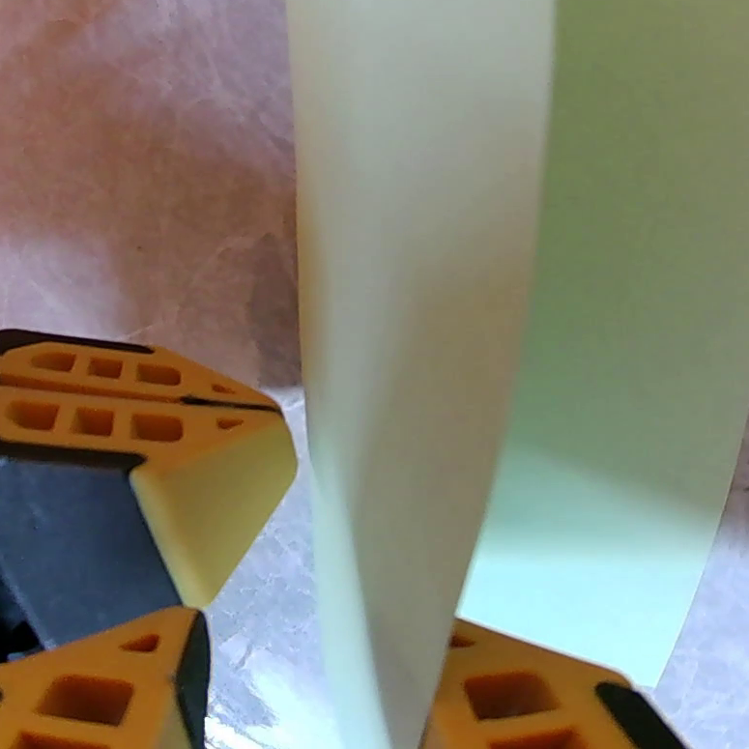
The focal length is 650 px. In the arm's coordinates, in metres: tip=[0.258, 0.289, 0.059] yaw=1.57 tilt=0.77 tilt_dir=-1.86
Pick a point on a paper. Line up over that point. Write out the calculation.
Paper: pixel (635, 381)
Going straight down, the gripper lands at: (471, 471)
Offset right in the image: about 0.031 m
Offset up in the image: about 0.029 m
Image right, in the arm's axes = (cos(yaw), sin(yaw)) = (cos(1.57), sin(1.57)) = (0.001, 1.000)
Image up, in the arm's axes = (-sin(yaw), cos(yaw)) = (-1.000, 0.001)
Move = offset right * image right + offset up * image up = 0.031 * (0.001, 1.000) + 0.029 * (-1.000, 0.001) = (-0.029, 0.031) m
Target = tip + move = (0.258, 0.289) + (-0.029, 0.031) = (0.229, 0.320) m
Distance to move = sqrt((-0.029)^2 + 0.031^2) = 0.042 m
Lined up already (within 0.02 m)? 0.042 >= 0.02, so no
